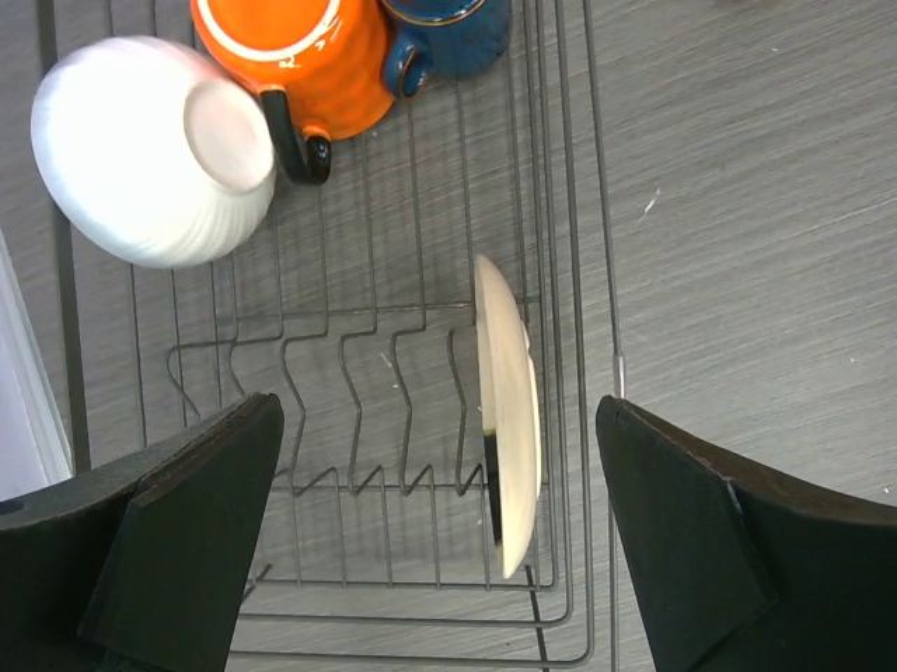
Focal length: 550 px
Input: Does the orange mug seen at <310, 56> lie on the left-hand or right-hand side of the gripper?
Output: left
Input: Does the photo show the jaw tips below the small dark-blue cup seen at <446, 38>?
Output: yes
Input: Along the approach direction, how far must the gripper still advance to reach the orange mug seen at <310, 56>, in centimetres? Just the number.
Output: 17.6
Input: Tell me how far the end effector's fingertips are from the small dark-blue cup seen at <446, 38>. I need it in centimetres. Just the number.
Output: 20.5
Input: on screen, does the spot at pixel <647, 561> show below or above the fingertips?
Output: below
